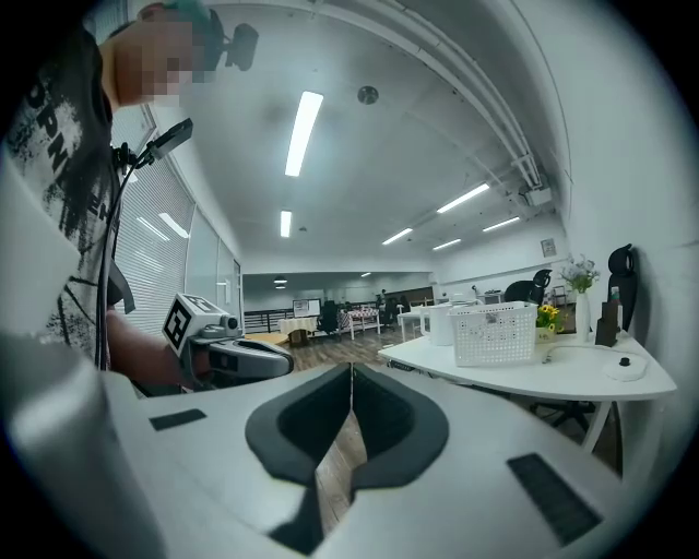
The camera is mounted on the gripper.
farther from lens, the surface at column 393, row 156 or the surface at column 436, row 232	The surface at column 436, row 232
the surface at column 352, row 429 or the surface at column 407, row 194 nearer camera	The surface at column 352, row 429
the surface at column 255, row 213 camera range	386 centimeters
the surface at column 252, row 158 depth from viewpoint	227 centimeters
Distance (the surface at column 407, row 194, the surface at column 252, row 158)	359 centimeters
